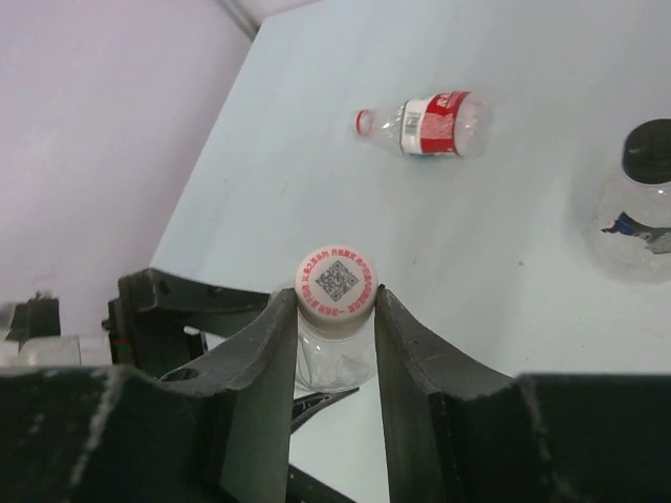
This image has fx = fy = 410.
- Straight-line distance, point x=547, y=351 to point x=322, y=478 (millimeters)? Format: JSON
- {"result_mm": 241}
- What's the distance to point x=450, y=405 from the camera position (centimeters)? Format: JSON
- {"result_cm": 5.1}
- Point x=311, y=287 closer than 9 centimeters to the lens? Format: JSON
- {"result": false}
